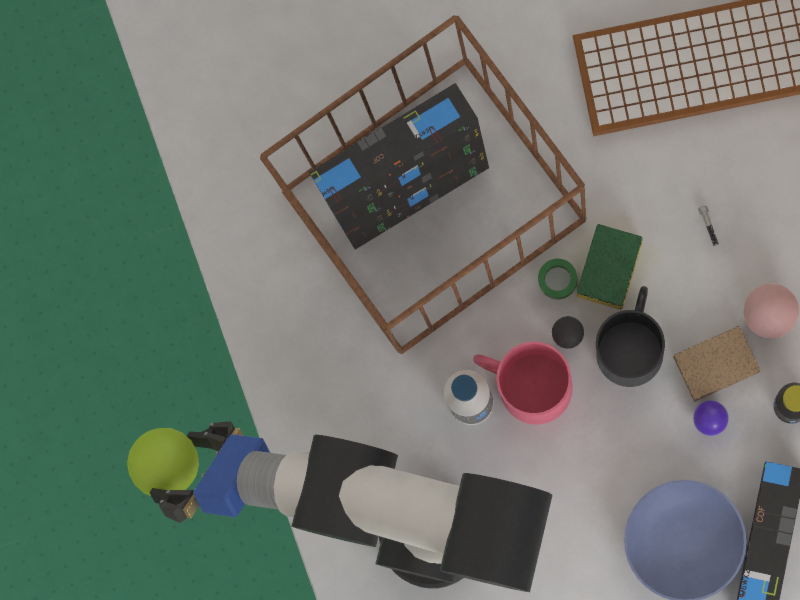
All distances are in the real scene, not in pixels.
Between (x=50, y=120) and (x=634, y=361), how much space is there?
4.281 ft

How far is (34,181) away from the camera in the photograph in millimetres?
4111

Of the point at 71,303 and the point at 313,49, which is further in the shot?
the point at 71,303

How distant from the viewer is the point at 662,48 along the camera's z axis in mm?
3236

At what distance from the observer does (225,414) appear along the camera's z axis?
4.031 metres

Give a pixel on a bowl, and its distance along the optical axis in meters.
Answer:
[685, 540], 3.156 meters

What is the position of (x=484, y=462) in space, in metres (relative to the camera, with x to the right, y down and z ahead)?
(0.104, 0.199, 3.194)

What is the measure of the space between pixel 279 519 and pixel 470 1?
3.440 feet

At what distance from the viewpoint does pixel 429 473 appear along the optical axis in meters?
3.197

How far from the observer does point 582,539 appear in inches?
124.80

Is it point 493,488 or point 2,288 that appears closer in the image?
point 493,488

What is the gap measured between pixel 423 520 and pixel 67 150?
1552 millimetres

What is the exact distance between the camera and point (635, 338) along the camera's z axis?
3.197 meters

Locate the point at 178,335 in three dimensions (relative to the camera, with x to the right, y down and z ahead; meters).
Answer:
(-0.345, 0.055, 4.055)

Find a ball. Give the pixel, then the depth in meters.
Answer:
(710, 418), 3.137 meters

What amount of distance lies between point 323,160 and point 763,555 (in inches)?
28.73

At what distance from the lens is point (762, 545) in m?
3.114

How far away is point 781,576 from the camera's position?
3107mm

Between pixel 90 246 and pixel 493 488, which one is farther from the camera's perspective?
pixel 90 246
